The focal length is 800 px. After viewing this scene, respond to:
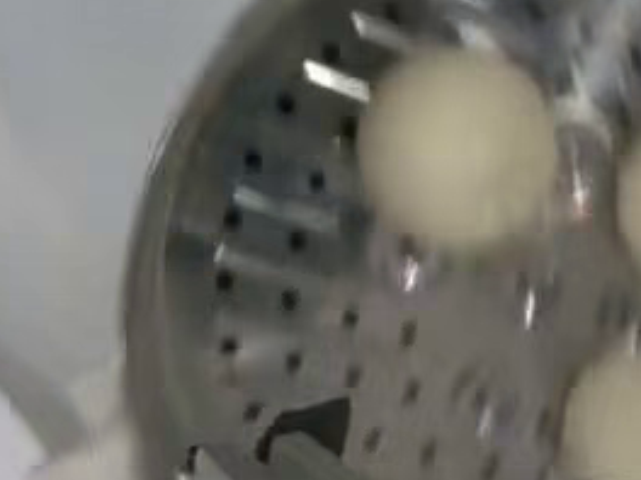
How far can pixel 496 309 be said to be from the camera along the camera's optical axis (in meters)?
0.321

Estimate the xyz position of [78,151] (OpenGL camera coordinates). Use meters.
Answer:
(-0.120, 0.046, -0.440)

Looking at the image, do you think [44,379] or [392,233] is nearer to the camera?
[392,233]

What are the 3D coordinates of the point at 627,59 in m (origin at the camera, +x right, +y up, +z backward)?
(0.124, 0.073, -0.306)

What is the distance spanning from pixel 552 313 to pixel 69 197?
0.847 feet

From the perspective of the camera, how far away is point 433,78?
27.7 centimetres

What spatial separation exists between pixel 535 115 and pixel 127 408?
0.546 ft

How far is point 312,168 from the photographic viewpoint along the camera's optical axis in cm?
30.2

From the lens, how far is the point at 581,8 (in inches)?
11.77

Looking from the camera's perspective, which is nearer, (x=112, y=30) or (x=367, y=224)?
(x=367, y=224)

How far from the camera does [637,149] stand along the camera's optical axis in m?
0.305

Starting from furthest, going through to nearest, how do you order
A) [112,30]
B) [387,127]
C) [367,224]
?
[112,30], [367,224], [387,127]

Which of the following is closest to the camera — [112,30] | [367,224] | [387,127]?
[387,127]

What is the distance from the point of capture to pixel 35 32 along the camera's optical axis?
42.8cm

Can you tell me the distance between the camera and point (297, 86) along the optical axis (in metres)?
0.295

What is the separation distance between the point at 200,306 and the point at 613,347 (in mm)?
169

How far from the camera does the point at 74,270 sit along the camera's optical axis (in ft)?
1.478

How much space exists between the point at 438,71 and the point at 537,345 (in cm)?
12.3

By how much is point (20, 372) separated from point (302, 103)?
0.248 m

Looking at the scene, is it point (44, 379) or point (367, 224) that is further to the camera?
point (44, 379)

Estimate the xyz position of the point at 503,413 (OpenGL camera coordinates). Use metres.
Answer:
(0.077, -0.073, -0.330)

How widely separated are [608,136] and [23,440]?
0.322 m

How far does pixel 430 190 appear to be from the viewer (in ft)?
0.893
